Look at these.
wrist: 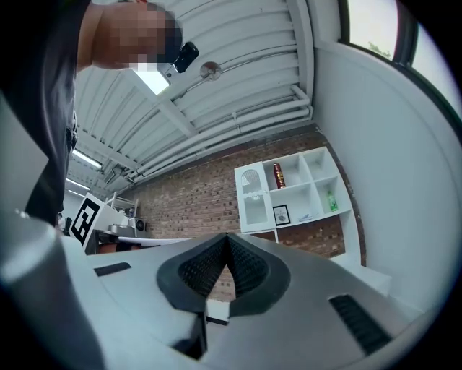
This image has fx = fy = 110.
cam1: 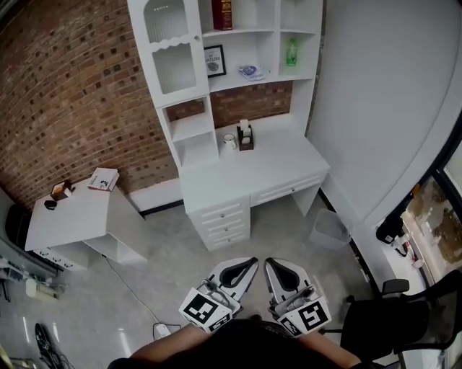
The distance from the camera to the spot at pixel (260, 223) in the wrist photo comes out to 0.88 m.
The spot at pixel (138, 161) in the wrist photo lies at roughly 2.31 m from the camera.
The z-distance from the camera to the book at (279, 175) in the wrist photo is 0.99 m.
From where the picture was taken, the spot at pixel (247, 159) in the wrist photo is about 1.54 m away.
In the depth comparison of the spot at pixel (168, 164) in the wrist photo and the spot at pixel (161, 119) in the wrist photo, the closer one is the spot at pixel (161, 119) in the wrist photo.
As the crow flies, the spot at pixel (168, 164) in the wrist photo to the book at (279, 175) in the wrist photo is 1.94 m.
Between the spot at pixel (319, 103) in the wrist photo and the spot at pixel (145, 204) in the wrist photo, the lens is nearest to the spot at pixel (319, 103) in the wrist photo.
